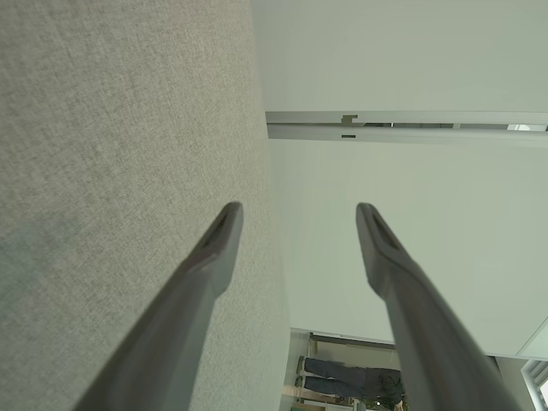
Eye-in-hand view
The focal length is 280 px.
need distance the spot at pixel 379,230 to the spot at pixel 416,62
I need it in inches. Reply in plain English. Between the spot at pixel 379,230 and the spot at pixel 416,62, the distance is 24.2 inches.
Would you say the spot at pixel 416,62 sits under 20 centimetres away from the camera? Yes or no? no
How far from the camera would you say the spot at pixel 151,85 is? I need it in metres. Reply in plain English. From the viewpoint of this photo, the spot at pixel 151,85 is 0.156 metres away.
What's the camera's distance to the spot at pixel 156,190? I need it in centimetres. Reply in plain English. Along the camera's viewing axis, the spot at pixel 156,190 is 16.7 centimetres out.
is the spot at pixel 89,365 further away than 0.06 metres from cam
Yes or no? yes
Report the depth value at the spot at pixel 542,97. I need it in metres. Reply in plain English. Measured from the camera, the spot at pixel 542,97 is 0.518 metres away.
